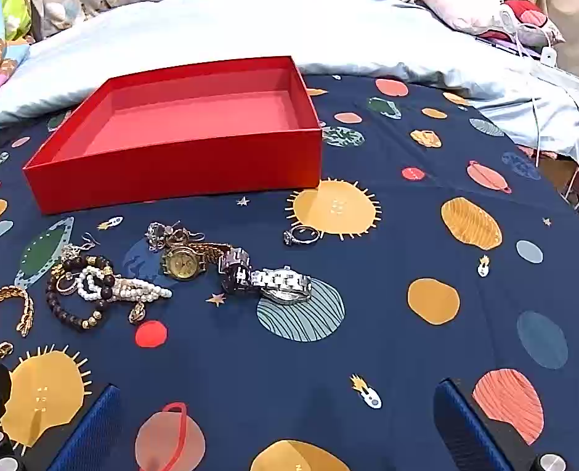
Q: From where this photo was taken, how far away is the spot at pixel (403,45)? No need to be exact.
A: 62cm.
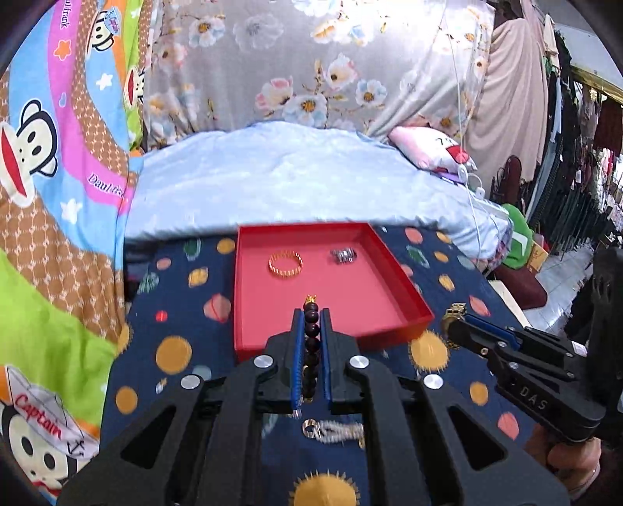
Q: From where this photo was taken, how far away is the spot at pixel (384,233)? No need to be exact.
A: 51cm.
